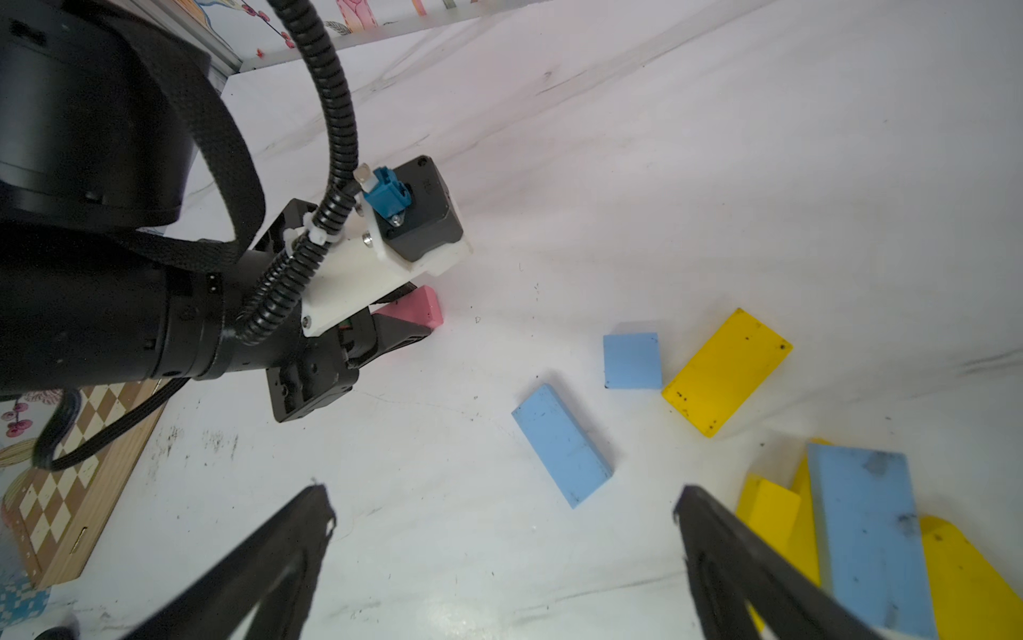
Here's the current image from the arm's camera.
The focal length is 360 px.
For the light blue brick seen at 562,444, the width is 3.1 centimetres.
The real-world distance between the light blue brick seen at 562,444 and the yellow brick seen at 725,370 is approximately 9.5 centimetres.
